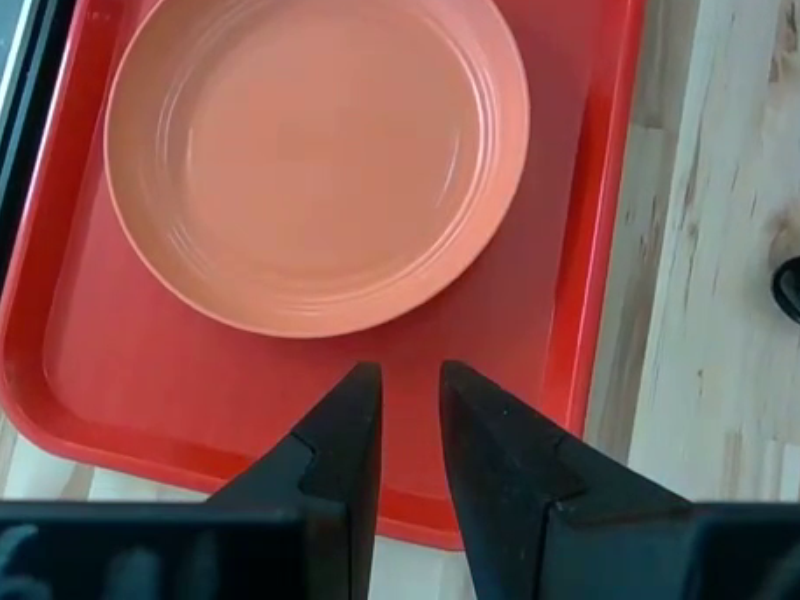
- Could you tell me how far to the left or right the tray near <597, 233> is from the fingers?
[A] left by 11.8 cm
[B] right by 11.8 cm
- B
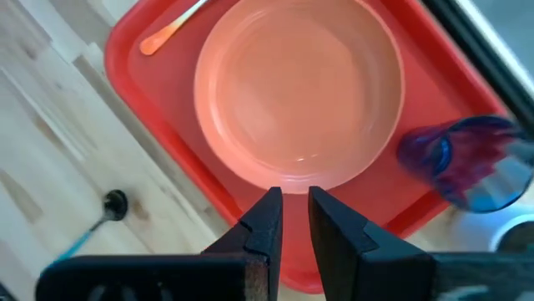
- Could you tell me how far to the left or right the cup near <463, 159> is from the fingers?
[A] right by 22.3 cm
[B] left by 22.3 cm
- A
